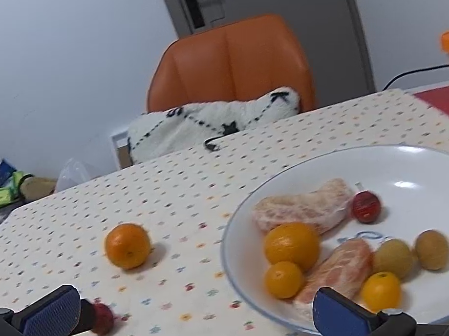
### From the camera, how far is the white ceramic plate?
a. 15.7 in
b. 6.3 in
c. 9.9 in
c

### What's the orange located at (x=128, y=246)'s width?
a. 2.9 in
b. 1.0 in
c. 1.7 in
c

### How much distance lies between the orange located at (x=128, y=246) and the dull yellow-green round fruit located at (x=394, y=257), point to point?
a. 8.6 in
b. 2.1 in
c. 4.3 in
a

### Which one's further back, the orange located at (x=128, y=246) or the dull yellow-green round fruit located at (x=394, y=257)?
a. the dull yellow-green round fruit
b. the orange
b

